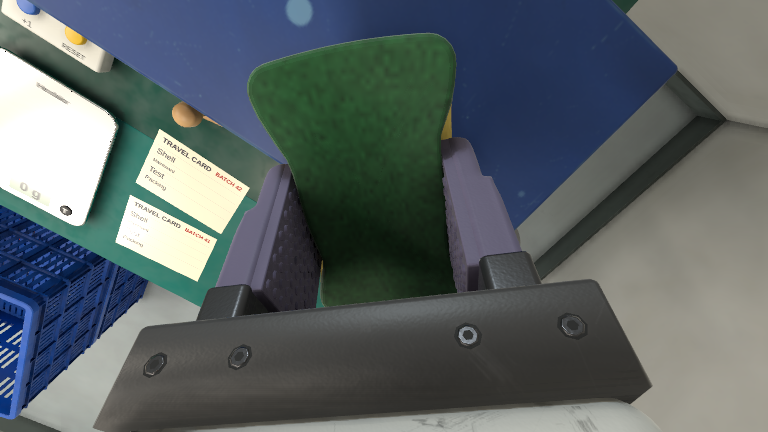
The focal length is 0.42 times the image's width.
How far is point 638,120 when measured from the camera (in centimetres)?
116.9

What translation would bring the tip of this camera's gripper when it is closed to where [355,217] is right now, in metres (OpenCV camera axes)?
(-0.007, 0.010, -0.011)

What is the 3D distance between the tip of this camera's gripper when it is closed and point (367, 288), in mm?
39

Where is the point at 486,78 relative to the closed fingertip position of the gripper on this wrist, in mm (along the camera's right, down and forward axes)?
(55, -59, 39)

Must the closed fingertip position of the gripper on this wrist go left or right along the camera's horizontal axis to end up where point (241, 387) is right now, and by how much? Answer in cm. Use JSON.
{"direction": "left", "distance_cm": 2.2}

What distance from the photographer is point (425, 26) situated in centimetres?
16.1

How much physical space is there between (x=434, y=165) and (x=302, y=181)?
0.04 meters

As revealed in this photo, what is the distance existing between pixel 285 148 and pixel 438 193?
2.00 inches

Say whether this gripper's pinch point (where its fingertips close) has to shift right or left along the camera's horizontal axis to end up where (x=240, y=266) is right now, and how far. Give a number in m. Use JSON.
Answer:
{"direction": "left", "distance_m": 0.034}

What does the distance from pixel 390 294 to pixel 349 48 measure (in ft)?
0.29

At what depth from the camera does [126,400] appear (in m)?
0.06

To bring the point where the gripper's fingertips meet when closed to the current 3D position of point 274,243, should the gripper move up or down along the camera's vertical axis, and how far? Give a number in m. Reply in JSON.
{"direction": "down", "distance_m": 0.017}

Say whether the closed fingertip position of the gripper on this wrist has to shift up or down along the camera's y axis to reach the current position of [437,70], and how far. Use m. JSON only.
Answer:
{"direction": "up", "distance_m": 0.031}

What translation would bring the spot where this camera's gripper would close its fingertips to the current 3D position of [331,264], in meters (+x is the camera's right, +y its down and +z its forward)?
(-0.016, 0.028, -0.004)

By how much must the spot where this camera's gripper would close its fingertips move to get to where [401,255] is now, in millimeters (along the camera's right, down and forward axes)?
(10, 24, -4)

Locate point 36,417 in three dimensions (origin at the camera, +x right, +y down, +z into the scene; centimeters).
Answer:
(-212.8, 123.4, 208.2)

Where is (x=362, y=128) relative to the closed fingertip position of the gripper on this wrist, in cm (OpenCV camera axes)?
(-0.3, -1.7, -2.5)

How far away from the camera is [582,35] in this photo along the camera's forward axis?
0.524ft

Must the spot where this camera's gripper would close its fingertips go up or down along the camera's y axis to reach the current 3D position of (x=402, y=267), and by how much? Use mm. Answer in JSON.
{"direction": "down", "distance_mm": 29}

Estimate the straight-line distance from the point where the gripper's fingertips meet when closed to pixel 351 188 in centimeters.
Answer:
1.8
